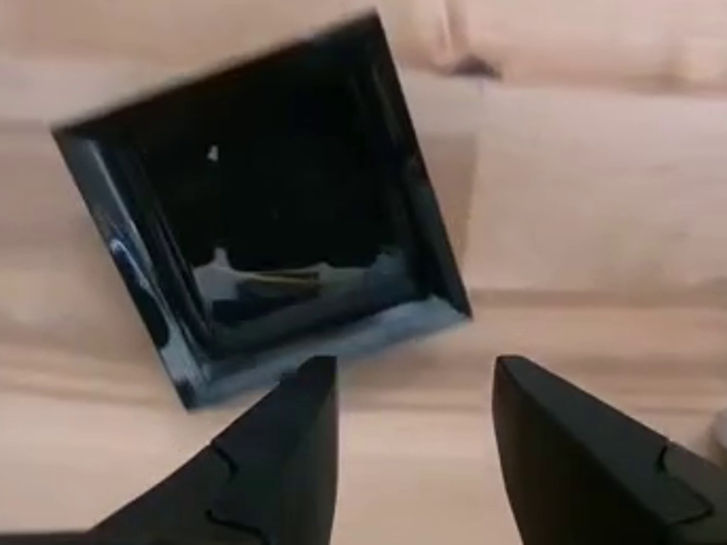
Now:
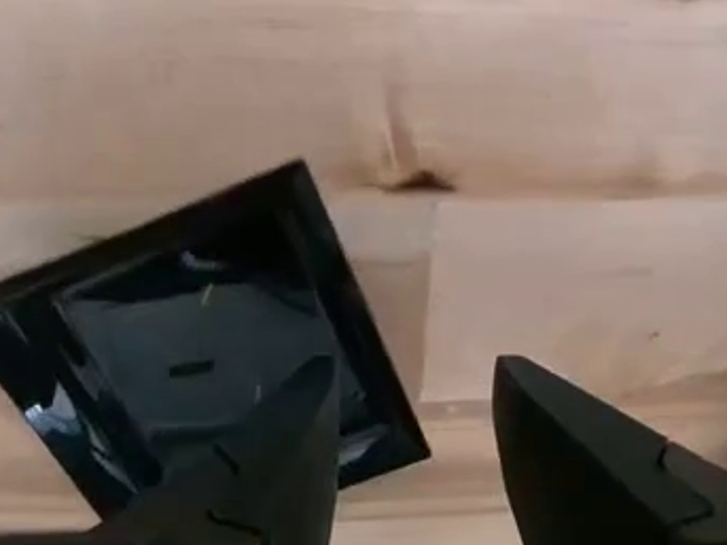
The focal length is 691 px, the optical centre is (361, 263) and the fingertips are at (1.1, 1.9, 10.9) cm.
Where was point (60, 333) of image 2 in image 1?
[146, 176]
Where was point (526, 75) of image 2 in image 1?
out of view
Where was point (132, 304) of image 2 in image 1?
[213, 154]
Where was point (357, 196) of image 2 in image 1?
[415, 74]
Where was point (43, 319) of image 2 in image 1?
[132, 160]
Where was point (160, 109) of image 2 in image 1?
out of view
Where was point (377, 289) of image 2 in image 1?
[432, 163]
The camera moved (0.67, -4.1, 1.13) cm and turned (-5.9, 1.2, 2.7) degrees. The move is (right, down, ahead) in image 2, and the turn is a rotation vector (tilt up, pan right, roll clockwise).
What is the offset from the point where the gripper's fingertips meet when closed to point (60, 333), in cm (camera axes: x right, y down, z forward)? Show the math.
Same point in image 1: (146, 176)
Lens distortion: small
Without the rotation = (146, 176) rotated by (5.9, -1.2, -2.7) degrees = (120, 113)
Shift in y = 113 - 333 = -220 px
Pixels from centre = 113 - 263 = -150 px
Depth = (focal length × move down - pixels from centre × move ahead) / shift = (691 × (-4.1) - (-150) × 1.13) / (-220) = (-2833.1 - (-169.5)) / (-220) = -2663.6 / (-220) = 12.1 cm
Right of the camera = (x - centre x) × depth / focal length = (60 - 361) × 12.1 / 691 = -5.3 cm
Down from the camera = (y - centre y) × depth / focal length = (333 - 263) × 12.1 / 691 = 1.2 cm
From the fingertips = (right, down, depth) - fingertips = (-5.3, 1.2, 12.1) - (1.1, 1.9, 10.9) = (-6.4, -0.7, 1.2) cm
Between the fingers? no
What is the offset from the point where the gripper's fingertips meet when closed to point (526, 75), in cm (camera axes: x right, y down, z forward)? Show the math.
Same point in image 1: out of view, so can't triangulate
Estimated depth ≈ 12.0 cm
Right of the camera = (x - centre x) × depth / focal length = (526 - 361) × 12.0 / 691 = 2.9 cm
Down from the camera = (y - centre y) × depth / focal length = (75 - 263) × 12.0 / 691 = -3.3 cm
From the fingertips = (right, down, depth) - fingertips = (2.9, -3.3, 12.0) - (1.1, 1.9, 10.9) = (1.8, -5.2, 1.1) cm
Between the fingers? no
